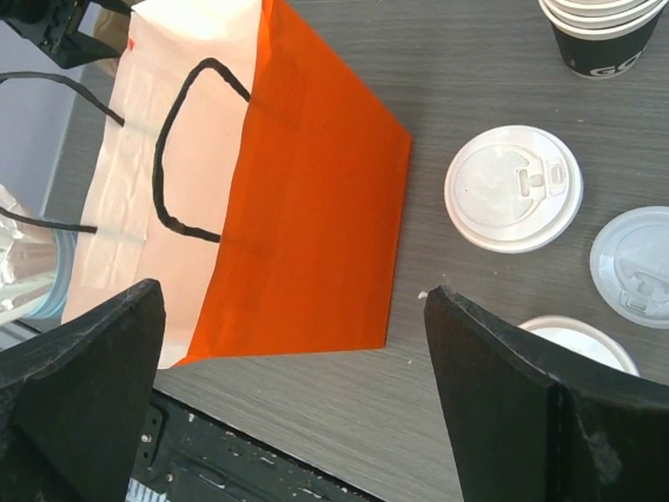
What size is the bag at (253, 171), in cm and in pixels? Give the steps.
Real size ≈ 20.2 cm
Endpoints: (218, 356), (285, 3)
Size in pixels = √((285 − 218)² + (356 − 3)²) = 359 px
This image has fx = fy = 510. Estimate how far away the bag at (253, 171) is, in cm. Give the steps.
Depth = focal length × real size / size in pixels = 510 × 20.2 / 359 = 28.7 cm
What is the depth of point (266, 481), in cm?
52.5
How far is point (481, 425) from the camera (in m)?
0.10
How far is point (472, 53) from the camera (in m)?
0.49
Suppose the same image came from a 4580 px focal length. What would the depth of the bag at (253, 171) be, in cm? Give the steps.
Depth = focal length × real size / size in pixels = 4580 × 20.2 / 359 = 257.7 cm
